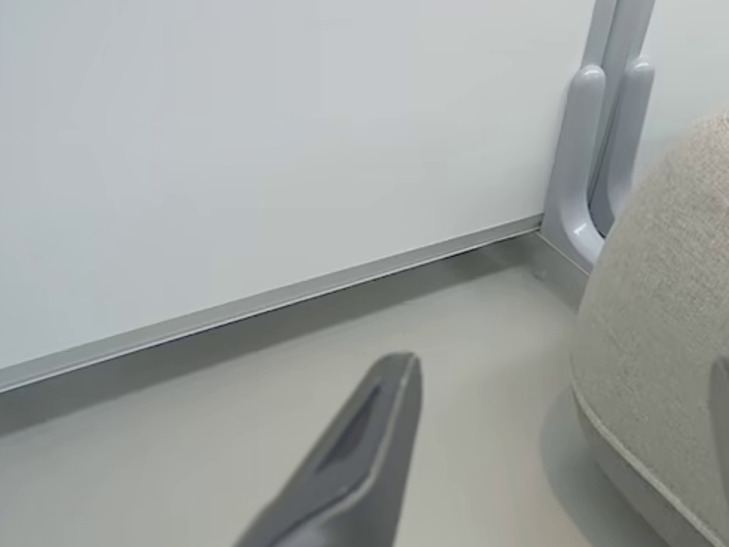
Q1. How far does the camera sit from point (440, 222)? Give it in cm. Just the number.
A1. 67.8

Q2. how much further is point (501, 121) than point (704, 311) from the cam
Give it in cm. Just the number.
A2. 28.4

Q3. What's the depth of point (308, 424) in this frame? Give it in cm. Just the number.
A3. 60.1

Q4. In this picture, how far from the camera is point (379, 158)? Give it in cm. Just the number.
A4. 60.3

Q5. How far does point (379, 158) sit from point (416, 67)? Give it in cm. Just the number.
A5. 7.7

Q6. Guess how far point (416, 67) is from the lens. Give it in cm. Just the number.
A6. 57.2

